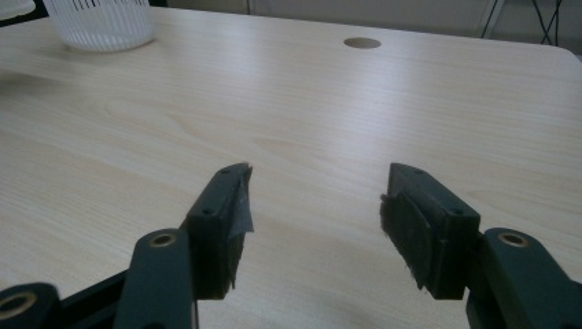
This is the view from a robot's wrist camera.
Prompt: Given the spot at pixel (564,128) and the spot at pixel (352,41), return the one farther from the camera.
Response: the spot at pixel (352,41)

Prompt: Of the two, the spot at pixel (280,130) and the spot at pixel (319,294), which one is farther back?
Response: the spot at pixel (280,130)

Prompt: Which is further off, the basket at (103,23) or the spot at pixel (39,225)?
Response: the basket at (103,23)

Prompt: How much distance separates the camera from the spot at pixel (168,150) in millimetres? A rough figure will do.
Response: 233 millimeters

Prompt: Estimate the distance between the camera and the spot at pixel (273,224). Answer in millimetres. A rough figure will do.
Response: 175 millimeters

Prompt: If you stretched a string from the spot at pixel (280,130) straight to the basket at (103,23), how long would it be in millimetres? A rough figure will do.
Response: 320 millimeters

